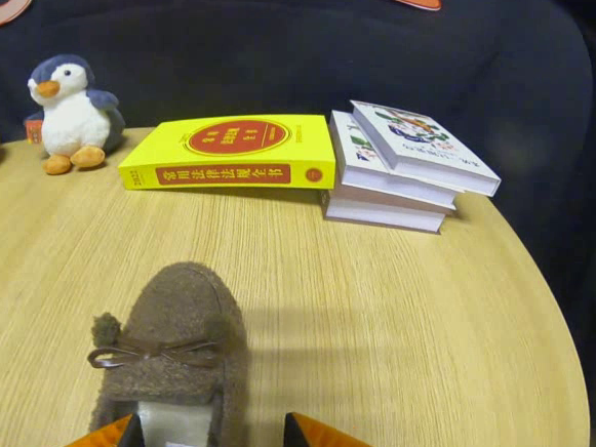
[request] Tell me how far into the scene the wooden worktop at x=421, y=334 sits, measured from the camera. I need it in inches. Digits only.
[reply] 10.0
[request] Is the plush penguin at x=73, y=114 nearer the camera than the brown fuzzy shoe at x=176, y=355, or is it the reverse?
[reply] brown fuzzy shoe
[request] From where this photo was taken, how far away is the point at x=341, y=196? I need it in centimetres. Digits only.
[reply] 36.7
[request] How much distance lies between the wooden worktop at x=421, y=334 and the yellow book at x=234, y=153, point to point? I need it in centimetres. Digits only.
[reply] 28.7
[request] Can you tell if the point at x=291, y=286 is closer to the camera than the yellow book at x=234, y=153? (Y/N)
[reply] Y
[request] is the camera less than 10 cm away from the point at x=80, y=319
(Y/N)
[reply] N
